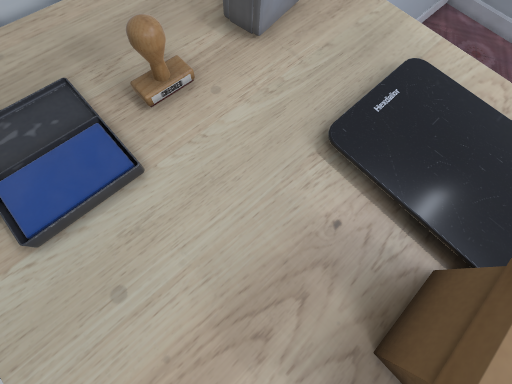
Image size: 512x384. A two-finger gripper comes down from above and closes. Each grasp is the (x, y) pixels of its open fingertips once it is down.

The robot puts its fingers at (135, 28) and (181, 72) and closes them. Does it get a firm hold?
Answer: Yes

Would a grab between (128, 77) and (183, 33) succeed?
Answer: Yes

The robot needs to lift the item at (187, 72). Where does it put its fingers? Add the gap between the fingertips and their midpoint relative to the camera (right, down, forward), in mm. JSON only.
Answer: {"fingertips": [[110, 56], [194, 50]], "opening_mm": 76, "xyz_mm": [-95, -129, 226]}

